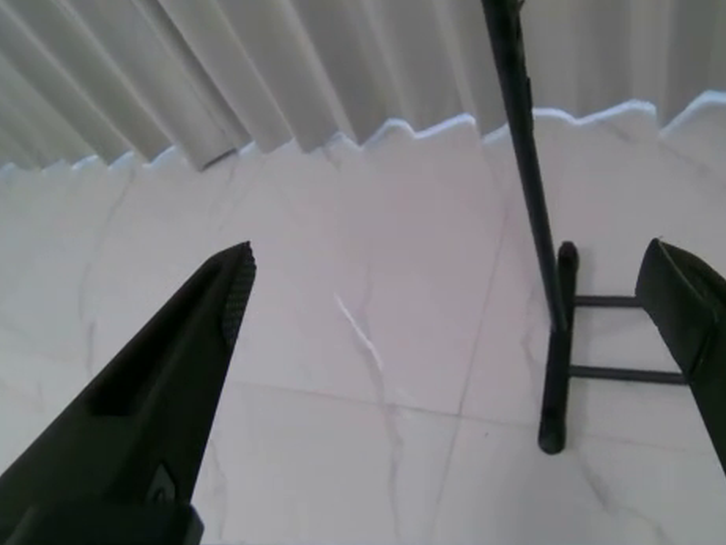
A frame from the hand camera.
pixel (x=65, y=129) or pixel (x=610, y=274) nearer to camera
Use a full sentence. Measured from the camera, the closer of pixel (x=65, y=129) and pixel (x=610, y=274) is pixel (x=610, y=274).
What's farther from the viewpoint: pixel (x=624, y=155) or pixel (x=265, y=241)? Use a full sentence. Ranking pixel (x=624, y=155) and pixel (x=265, y=241) by depth, the farther comes out as pixel (x=265, y=241).
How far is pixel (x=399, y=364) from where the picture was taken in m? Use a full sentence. The camera is separated from pixel (x=399, y=364) by 0.97 m.
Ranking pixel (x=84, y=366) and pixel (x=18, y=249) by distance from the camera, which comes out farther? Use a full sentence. As for pixel (x=84, y=366) and pixel (x=18, y=249), the farther away is pixel (x=18, y=249).
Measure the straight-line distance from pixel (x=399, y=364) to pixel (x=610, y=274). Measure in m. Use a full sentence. A string stretched from pixel (x=399, y=364) to pixel (x=610, y=274) would measure 0.43 m.
